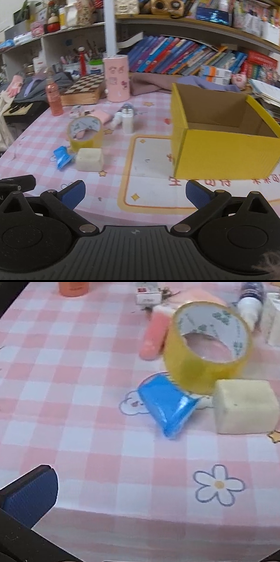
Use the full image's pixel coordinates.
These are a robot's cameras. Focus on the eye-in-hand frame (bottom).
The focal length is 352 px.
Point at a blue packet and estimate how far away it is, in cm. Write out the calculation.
Location: (167, 404)
Edge pixels: (140, 384), (186, 422)
Apparent size = sqrt((186 - 140)**2 + (422 - 384)**2) = 60 px
Real size ~ 5.3 cm
Distance = focal length * real size / apparent size = 352 * 5.3 / 60 = 31.1 cm
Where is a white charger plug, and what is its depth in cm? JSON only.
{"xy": [279, 318], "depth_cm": 38.5}
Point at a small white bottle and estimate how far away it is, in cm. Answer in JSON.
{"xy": [250, 300], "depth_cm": 42.5}
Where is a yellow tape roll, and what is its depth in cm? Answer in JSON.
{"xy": [208, 347], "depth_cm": 39.8}
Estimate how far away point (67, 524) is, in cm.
25.0
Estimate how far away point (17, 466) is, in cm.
26.0
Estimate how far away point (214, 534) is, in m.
0.246
